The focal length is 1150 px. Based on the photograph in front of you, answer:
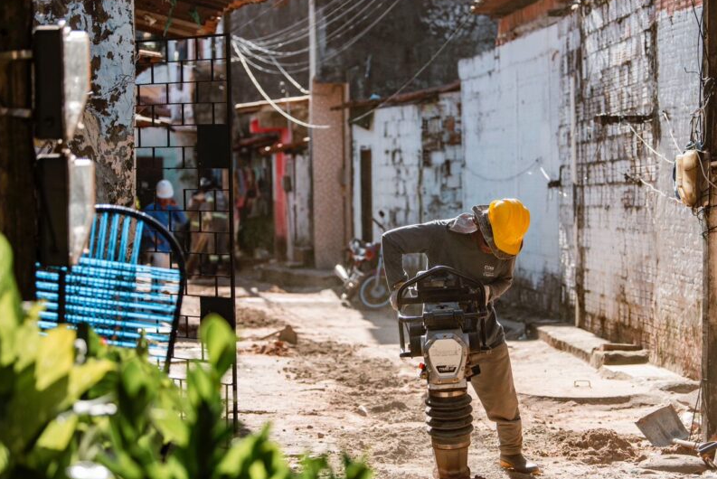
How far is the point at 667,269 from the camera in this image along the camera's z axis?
414 inches

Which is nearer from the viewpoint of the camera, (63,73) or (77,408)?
(77,408)

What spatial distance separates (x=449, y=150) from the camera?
19.5 metres

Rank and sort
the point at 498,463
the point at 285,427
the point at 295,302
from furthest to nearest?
the point at 295,302 > the point at 285,427 > the point at 498,463

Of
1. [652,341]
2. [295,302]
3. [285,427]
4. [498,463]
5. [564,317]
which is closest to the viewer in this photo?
[498,463]

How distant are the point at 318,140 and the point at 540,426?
16.8 meters

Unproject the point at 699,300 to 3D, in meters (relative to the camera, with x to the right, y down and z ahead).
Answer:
(2.91, 0.52, 9.70)

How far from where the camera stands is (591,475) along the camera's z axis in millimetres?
7015

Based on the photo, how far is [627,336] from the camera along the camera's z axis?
38.3ft

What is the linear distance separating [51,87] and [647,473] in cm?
487

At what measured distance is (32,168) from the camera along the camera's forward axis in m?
3.66

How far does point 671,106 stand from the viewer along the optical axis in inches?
410

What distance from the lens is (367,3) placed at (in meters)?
23.7

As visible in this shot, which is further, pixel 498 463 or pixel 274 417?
pixel 274 417

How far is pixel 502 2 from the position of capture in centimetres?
1684

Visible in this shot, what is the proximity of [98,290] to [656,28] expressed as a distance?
24.2ft

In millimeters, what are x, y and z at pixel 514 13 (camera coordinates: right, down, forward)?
(2393, -3485, 17614)

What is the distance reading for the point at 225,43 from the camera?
24.4ft

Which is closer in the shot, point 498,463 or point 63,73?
point 63,73

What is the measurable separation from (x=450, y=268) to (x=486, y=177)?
11.4 metres

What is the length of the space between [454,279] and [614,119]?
17.2ft

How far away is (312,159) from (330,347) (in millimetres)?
11932

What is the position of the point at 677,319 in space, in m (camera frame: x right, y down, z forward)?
(2.87, 0.72, 10.23)
